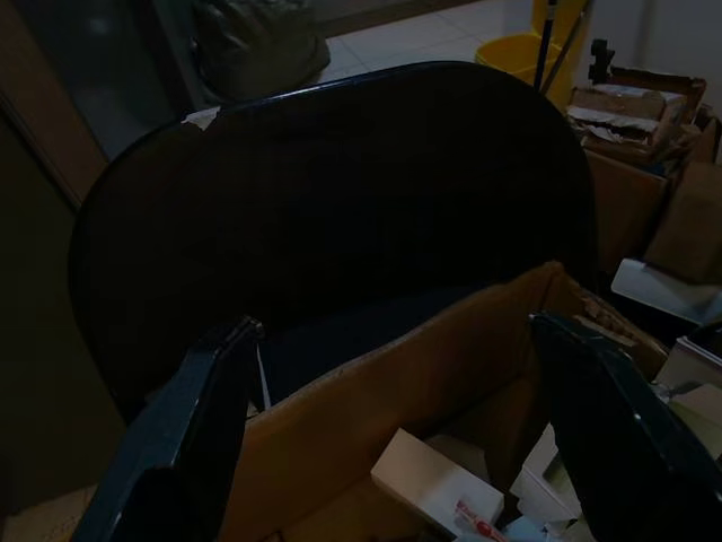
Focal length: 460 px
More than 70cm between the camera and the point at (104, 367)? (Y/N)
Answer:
N.
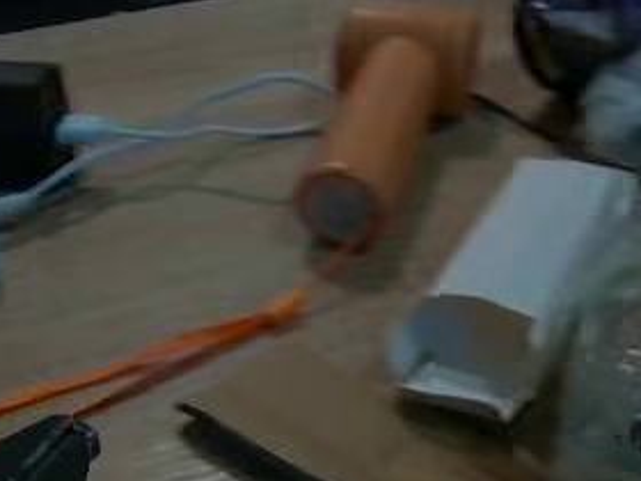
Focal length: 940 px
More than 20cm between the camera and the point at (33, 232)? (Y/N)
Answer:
Y.
